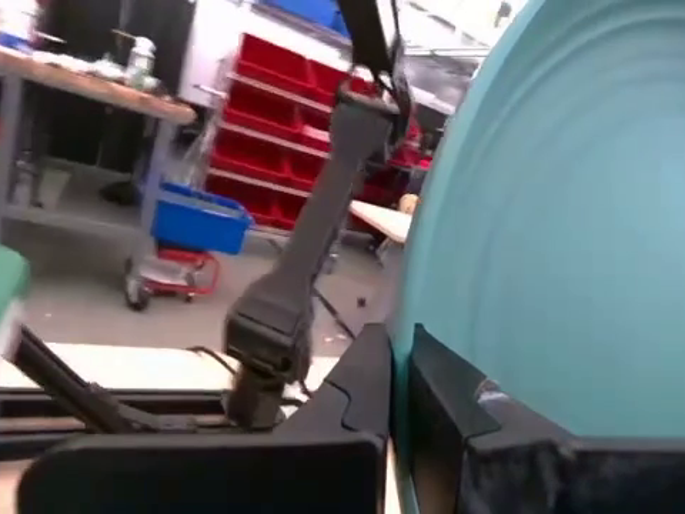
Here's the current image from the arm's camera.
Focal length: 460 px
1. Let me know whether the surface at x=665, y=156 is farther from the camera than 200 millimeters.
No
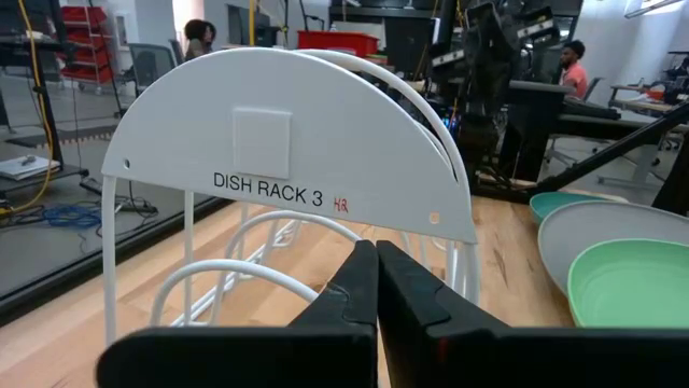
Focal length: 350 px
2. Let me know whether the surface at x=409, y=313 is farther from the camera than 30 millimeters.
Yes
